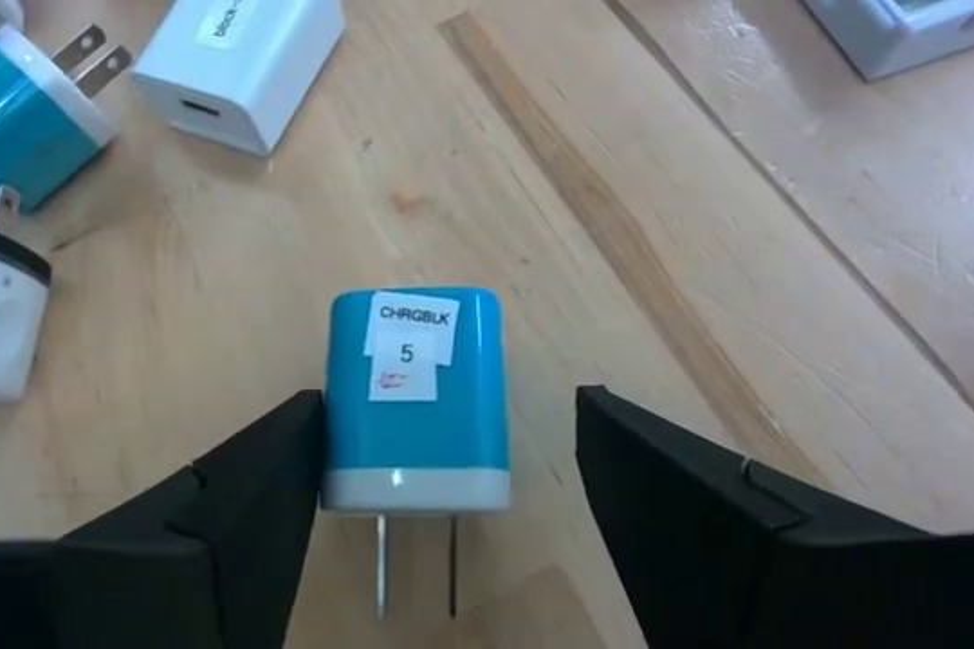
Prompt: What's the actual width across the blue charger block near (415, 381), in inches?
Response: 1.2 inches

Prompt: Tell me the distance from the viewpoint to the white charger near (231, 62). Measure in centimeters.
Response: I'd estimate 14.0 centimeters.

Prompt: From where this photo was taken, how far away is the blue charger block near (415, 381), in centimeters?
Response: The blue charger block near (415, 381) sits about 10.0 centimeters away.

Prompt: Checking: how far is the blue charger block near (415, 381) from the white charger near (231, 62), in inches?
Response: Best guess: 3.7 inches.

